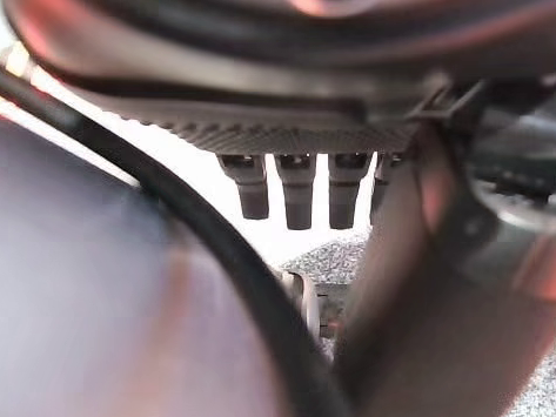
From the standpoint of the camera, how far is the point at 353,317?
0.093 meters

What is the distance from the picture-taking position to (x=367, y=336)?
3.38 inches

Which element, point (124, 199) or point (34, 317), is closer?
point (34, 317)

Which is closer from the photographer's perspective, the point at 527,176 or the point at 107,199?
the point at 527,176

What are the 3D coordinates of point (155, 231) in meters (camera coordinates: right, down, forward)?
(-0.026, 0.005, 0.081)

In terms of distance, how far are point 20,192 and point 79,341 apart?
0.029 meters

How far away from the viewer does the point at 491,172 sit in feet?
0.189

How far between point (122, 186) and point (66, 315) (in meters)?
0.028

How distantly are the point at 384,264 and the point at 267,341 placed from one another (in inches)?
1.22

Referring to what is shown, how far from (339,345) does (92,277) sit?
0.063 metres

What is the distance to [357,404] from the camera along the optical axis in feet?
0.281

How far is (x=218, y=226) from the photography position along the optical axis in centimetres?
8.1

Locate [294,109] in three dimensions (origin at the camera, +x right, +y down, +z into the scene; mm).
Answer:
(3, -18, 67)

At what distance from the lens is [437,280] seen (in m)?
0.065

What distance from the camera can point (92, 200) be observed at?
8.2 cm

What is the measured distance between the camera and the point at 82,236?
75 millimetres

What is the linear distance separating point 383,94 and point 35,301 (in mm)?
68

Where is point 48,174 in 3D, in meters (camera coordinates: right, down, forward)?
(-0.045, -0.006, 0.079)

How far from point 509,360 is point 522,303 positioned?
0.016 metres

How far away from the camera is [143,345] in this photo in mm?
76
